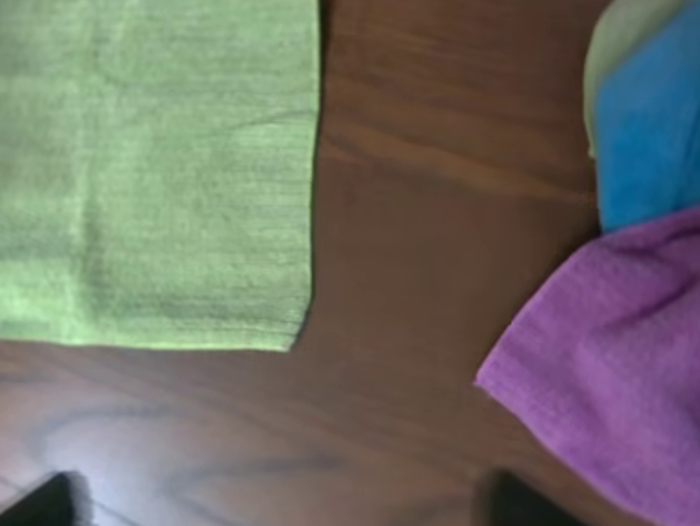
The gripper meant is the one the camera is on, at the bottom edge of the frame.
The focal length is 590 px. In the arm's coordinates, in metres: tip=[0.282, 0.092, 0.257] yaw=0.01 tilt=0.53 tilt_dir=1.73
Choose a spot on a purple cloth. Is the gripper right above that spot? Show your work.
Purple cloth: at (664, 365)
Going straight down, the gripper lands at: (314, 398)
Offset right in the picture ≈ 0.178 m
Offset up in the picture ≈ 0.021 m
Picture right, in the arm's axes = (cos(yaw), sin(yaw)) = (cos(0.01), sin(0.01)) = (1.000, 0.010)
Picture up, in the arm's axes = (-sin(yaw), cos(yaw)) = (-0.010, 1.000)
Move = offset right * picture right + offset up * picture up = 0.178 * (1.000, 0.010) + 0.021 * (-0.010, 1.000) = (0.178, 0.023) m
Target = tip + move = (0.282, 0.092) + (0.178, 0.023) = (0.460, 0.115) m
Distance to move = sqrt(0.178^2 + 0.023^2) = 0.179 m
Lined up (within 0.02 m)? 0.179 >= 0.02, so no
